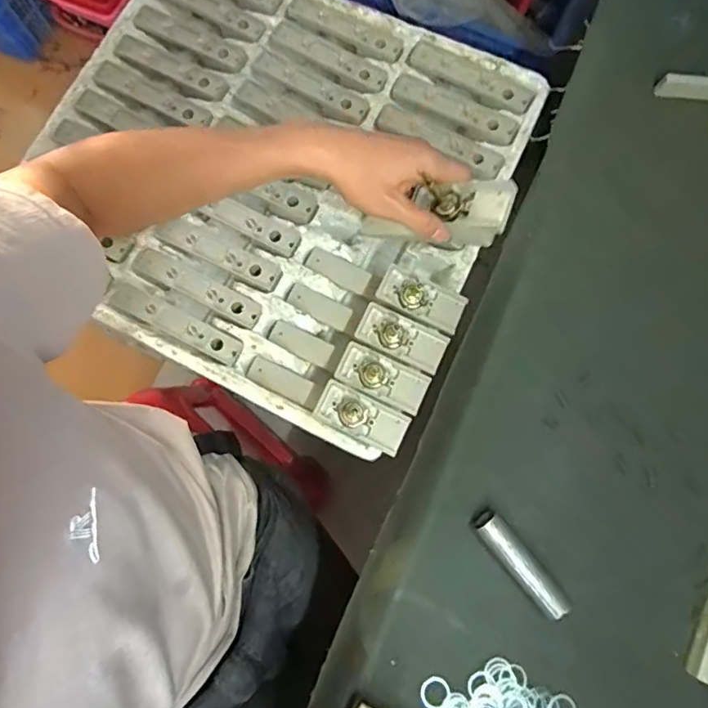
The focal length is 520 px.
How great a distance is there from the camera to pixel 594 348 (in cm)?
52.6

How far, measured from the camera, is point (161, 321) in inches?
22.27

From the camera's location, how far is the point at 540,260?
53.8 cm

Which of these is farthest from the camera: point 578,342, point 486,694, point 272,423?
point 272,423

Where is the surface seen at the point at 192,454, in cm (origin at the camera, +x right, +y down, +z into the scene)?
(-16.8, 10.2, 54.0)

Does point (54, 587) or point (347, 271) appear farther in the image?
point (347, 271)

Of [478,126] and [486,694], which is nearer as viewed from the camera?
[486,694]

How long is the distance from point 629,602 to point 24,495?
1.560ft

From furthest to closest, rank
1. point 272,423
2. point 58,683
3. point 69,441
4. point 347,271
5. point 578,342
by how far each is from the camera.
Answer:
point 272,423
point 347,271
point 578,342
point 69,441
point 58,683

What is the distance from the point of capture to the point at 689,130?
1.828 feet

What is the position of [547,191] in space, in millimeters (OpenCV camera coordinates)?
(201, -171, 547)

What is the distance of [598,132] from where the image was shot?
556mm

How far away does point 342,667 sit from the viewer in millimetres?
474

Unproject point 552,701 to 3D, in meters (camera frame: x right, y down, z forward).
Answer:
(0.162, 0.285, 0.468)

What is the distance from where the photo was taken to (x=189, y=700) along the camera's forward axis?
1.754 feet

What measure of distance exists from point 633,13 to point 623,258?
0.934 ft

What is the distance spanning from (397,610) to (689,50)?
661 mm

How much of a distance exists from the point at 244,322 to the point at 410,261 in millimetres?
210

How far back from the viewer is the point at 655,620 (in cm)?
47.7

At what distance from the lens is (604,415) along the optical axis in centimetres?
50.3

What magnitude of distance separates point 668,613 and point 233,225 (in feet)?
1.840

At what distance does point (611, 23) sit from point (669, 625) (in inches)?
23.60

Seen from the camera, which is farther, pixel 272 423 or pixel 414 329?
pixel 272 423
